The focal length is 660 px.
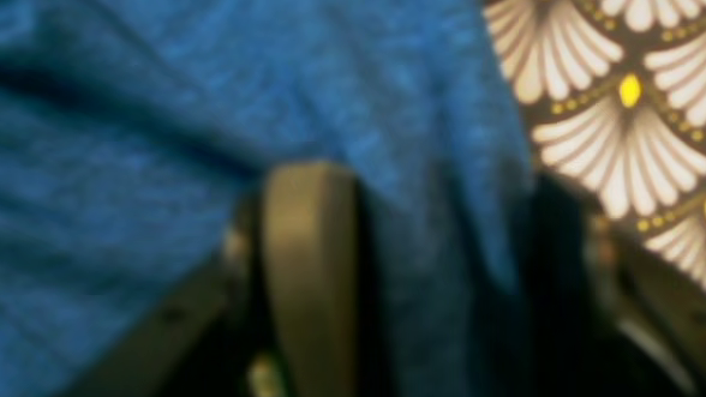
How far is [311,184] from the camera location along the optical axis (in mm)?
90

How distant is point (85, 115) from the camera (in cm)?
11.8

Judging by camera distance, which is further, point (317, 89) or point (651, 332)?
point (317, 89)

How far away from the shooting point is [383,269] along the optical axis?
99mm

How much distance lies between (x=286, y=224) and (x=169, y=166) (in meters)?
0.036

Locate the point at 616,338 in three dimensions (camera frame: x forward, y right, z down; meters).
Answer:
(0.074, 0.032, 0.017)

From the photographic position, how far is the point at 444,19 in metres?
0.111

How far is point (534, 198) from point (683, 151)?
0.123ft

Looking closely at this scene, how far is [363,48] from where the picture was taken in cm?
11.2

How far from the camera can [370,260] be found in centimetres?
10.0

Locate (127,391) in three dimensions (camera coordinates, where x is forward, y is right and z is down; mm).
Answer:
(70, -23, 20)

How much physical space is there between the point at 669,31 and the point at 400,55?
0.055 metres

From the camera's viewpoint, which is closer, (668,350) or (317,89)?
(668,350)

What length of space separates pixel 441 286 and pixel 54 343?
0.195 feet

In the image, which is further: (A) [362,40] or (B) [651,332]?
(A) [362,40]

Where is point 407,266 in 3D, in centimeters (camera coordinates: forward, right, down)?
(9.9, 0.8, 1.0)

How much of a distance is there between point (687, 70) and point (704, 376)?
7.7 centimetres

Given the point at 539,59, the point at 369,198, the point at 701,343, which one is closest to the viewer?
the point at 701,343

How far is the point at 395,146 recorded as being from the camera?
10.4cm

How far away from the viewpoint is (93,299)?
0.350ft

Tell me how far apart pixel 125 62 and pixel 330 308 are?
0.193 feet

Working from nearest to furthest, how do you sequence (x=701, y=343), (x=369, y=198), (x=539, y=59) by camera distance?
(x=701, y=343), (x=369, y=198), (x=539, y=59)

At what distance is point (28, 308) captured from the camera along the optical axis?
10.8cm
